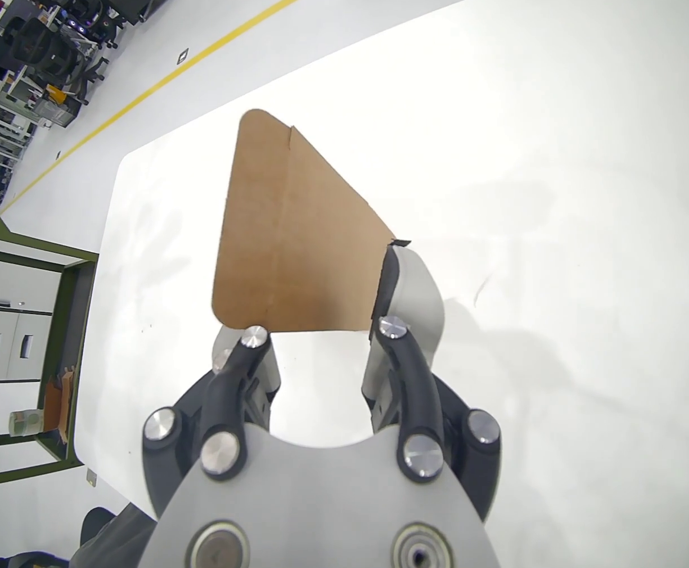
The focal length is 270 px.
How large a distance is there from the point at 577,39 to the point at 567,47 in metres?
0.011

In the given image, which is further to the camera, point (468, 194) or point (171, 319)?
point (171, 319)

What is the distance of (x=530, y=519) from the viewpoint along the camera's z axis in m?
0.178

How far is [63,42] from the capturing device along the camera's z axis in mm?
1810

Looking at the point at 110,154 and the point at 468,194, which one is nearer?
the point at 468,194

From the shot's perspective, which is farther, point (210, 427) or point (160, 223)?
point (160, 223)

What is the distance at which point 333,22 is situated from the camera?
0.984 m

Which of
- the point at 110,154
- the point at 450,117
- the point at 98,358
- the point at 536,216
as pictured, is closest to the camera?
the point at 536,216

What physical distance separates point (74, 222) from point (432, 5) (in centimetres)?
259.9

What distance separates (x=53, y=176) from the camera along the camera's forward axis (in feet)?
7.366

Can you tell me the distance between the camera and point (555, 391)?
0.183 meters

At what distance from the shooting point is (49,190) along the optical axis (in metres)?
2.237

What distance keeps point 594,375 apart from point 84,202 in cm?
271.6

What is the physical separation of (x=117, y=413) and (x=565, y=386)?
1.854 ft

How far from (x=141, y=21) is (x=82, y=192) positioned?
5.375 ft

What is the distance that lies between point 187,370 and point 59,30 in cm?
362.2

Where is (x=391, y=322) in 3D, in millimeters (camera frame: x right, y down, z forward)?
(16, 13, 95)

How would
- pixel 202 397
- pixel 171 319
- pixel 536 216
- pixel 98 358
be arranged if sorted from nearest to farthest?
pixel 202 397, pixel 536 216, pixel 171 319, pixel 98 358

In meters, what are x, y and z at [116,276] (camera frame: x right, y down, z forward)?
(-0.409, -0.012, 0.448)

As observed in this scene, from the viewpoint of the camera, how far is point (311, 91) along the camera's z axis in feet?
1.081

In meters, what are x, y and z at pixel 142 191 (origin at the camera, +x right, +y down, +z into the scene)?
(-0.374, -0.171, 0.456)

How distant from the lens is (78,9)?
1.849 m

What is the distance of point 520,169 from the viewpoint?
0.211m
